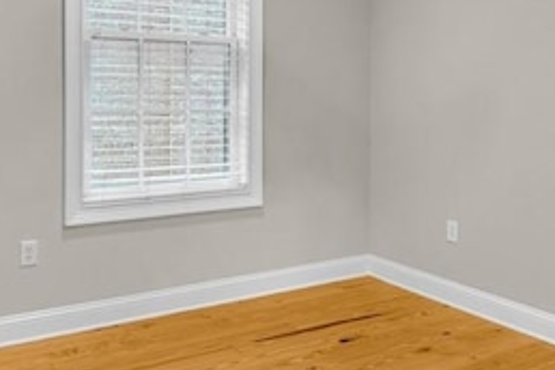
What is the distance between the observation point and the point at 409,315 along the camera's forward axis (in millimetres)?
3593

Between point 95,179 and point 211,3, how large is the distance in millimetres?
1175

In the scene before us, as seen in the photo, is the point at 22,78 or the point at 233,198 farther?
the point at 233,198

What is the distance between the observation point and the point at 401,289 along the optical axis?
4034mm

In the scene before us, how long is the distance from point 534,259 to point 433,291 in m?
0.74

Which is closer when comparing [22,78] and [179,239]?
[22,78]

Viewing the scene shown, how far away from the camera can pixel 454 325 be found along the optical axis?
11.3 feet

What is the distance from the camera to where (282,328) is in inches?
135

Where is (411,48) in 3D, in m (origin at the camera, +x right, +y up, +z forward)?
(0.83, 0.85, 3.83)

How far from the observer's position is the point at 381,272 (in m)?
4.24

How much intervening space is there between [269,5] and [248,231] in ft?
4.42

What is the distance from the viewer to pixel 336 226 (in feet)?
13.7

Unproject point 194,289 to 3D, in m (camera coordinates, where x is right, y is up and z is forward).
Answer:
(-0.46, -0.56, 3.69)

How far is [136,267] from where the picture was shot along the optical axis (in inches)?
138

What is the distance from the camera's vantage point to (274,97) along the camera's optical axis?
12.6ft

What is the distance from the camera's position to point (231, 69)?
3.70m

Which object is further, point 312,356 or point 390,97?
point 390,97

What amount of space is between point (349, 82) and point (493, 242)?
53.0 inches

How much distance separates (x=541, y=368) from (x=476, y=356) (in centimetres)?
28

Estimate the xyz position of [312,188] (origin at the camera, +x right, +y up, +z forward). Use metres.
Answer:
(0.23, 0.00, 4.06)

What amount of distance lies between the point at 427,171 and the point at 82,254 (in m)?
1.99
